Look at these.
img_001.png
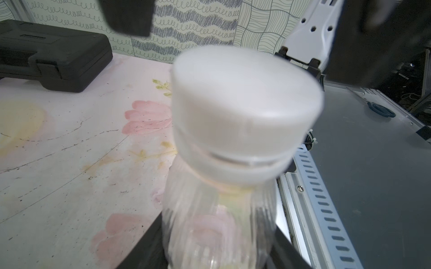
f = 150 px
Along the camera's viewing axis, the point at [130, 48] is 556 mm out.
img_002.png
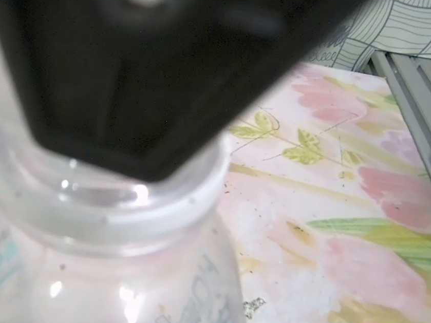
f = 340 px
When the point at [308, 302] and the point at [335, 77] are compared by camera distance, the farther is the point at [335, 77].
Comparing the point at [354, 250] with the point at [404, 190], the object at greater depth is the point at [404, 190].
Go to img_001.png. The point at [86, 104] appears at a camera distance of 313 mm.
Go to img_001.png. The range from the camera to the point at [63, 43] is 338 mm.
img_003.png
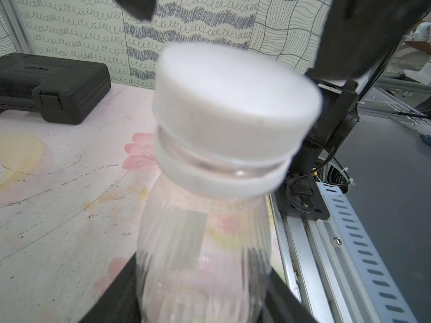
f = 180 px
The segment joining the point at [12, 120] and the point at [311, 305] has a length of 556 mm.
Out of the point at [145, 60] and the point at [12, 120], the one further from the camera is the point at [145, 60].
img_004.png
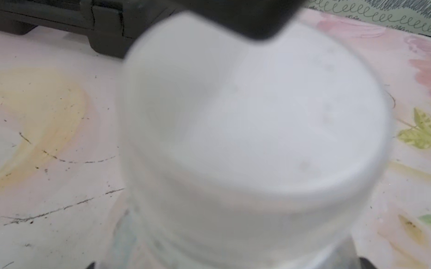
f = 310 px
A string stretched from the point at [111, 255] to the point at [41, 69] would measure 302 mm.
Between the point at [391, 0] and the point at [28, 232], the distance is 521 mm.
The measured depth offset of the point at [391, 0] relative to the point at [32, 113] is 162 mm.
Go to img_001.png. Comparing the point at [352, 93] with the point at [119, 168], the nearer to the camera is the point at [119, 168].
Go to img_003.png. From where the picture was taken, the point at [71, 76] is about 343 mm away.
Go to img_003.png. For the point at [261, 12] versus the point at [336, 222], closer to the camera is the point at [336, 222].
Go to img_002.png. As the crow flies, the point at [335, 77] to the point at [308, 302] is 318 mm.
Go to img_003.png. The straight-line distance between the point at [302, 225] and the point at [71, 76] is 496 mm.
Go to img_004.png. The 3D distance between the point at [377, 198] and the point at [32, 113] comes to 296 mm.
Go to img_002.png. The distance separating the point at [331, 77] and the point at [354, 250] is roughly 261 mm.
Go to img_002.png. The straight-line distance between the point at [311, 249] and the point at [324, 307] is 41 mm.
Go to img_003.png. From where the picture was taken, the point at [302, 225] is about 278 mm away.
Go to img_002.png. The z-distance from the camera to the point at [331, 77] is 488 mm.
